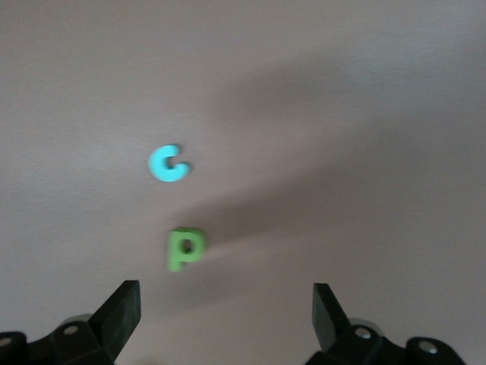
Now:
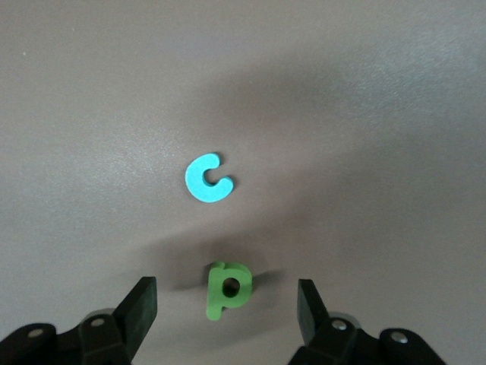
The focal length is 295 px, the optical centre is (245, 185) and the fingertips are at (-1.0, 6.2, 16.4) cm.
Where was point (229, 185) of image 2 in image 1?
[186, 168]
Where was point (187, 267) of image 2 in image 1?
[150, 231]
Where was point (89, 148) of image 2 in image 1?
[76, 141]
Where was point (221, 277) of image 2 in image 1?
[178, 238]
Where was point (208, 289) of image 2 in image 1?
[168, 247]
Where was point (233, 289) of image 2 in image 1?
[189, 247]
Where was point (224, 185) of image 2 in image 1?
[181, 168]
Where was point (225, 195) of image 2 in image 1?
[182, 176]
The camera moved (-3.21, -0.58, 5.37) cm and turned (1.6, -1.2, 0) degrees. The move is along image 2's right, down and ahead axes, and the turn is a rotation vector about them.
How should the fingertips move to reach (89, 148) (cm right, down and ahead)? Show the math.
Same point in image 1: (76, 141)
Lens distortion: small
With the camera's turn undone = (76, 141) rotated by (-1.6, 1.2, 0) degrees = (85, 150)
Shift in x = 85 - 89 = -4 px, too small to triangulate
Depth ≈ 15.8 cm
Right of the camera = (x - centre x) * depth / focal length = (89 - 245) * 15.8 / 295 = -8.4 cm
Down from the camera = (y - centre y) * depth / focal length = (148 - 185) * 15.8 / 295 = -2.0 cm
From the fingertips = (right, down, depth) - fingertips = (-8.4, -2.0, 15.8) - (-1.0, 6.2, 16.4) = (-7.4, -8.2, -0.6) cm
If I closed now, would that point be between the fingertips? no
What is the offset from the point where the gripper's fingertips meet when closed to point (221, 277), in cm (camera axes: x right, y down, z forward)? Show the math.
Same point in image 1: (178, 238)
Lens distortion: small
With the camera's turn undone = (178, 238) rotated by (-1.6, 1.2, 0) degrees = (184, 246)
Shift in x = 184 - 221 = -37 px
Pixels from centre = 184 - 245 = -61 px
Depth = (focal length * move right - pixels from centre * move ahead) / shift = (295 * (-3.21) - (-61) * 5.37) / (-37) = (-946.95 - (-327.57)) / (-37) = -619.38 / (-37) = 16.7 cm
Right of the camera = (x - centre x) * depth / focal length = (221 - 245) * 16.7 / 295 = -1.4 cm
Down from the camera = (y - centre y) * depth / focal length = (277 - 185) * 16.7 / 295 = 5.2 cm
From the fingertips = (right, down, depth) - fingertips = (-1.4, 5.2, 16.7) - (-1.0, 6.2, 16.4) = (-0.4, -1.0, 0.3) cm
If I closed now, would that point be between the fingertips? maybe
